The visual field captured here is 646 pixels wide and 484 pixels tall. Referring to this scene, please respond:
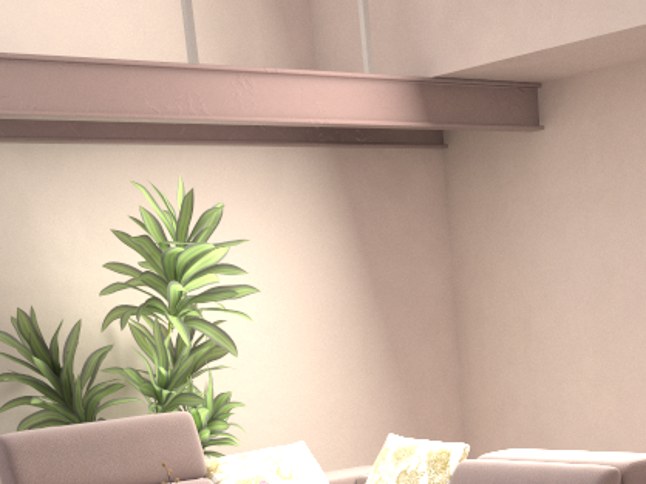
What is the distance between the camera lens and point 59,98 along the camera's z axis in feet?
18.3

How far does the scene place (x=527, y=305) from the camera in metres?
7.14

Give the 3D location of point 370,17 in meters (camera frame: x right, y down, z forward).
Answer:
(0.23, -0.97, 6.95)

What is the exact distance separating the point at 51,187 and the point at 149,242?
713mm

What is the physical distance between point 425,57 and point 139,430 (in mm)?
2268

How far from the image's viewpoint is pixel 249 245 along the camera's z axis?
6847 millimetres

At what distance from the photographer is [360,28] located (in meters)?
6.47

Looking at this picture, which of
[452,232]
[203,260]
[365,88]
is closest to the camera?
[203,260]

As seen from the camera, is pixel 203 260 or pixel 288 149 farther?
pixel 288 149

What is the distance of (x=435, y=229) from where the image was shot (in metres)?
7.54

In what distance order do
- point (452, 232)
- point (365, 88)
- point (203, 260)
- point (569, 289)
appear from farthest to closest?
1. point (452, 232)
2. point (569, 289)
3. point (365, 88)
4. point (203, 260)

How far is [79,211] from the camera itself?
6.36m

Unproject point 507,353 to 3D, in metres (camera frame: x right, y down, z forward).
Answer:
(0.93, 0.54, 7.26)

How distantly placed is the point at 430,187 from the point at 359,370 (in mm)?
1038

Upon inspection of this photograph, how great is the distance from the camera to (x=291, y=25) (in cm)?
723

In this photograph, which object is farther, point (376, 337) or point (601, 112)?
point (376, 337)

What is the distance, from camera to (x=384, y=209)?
24.1 ft

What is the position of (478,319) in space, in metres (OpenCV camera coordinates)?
(0.80, 0.38, 7.43)

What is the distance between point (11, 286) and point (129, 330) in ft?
1.80

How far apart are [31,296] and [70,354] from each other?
0.41 metres

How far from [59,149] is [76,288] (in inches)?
22.0

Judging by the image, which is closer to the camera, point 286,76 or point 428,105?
point 286,76

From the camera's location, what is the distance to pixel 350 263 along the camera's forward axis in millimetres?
7189
